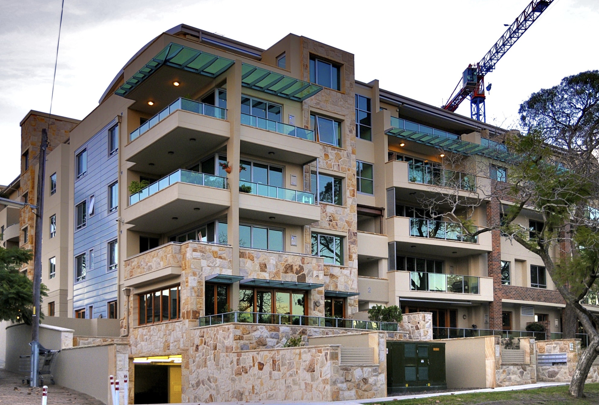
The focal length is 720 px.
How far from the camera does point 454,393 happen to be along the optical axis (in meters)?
23.5

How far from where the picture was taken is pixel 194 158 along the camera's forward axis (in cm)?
3338

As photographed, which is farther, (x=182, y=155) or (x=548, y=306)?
(x=548, y=306)

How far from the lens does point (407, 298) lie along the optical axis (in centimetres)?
3728

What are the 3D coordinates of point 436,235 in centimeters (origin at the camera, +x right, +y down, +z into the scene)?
(748, 181, 3935)

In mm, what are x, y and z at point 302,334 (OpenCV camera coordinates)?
(130, 5416, 29569)

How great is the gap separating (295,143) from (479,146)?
12.9m

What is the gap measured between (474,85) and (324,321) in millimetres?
43317

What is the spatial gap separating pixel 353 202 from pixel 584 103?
13.3 metres

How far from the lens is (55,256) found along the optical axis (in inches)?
1603

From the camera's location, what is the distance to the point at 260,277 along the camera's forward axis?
30375mm

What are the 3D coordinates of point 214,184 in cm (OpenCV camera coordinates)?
(-350, -72, 2996)

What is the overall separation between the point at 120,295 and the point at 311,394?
14285mm

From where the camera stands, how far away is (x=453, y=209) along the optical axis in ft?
79.6

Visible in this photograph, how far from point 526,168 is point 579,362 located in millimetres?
6608

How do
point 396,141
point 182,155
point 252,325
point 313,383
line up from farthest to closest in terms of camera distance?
1. point 396,141
2. point 182,155
3. point 252,325
4. point 313,383

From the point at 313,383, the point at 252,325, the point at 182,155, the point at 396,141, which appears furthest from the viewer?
the point at 396,141

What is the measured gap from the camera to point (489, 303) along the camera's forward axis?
41.1 metres

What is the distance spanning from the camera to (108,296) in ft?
114

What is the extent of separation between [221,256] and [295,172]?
6.49 metres

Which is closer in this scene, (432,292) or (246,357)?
(246,357)

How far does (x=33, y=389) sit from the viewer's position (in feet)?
71.1

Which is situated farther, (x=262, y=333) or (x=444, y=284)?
(x=444, y=284)
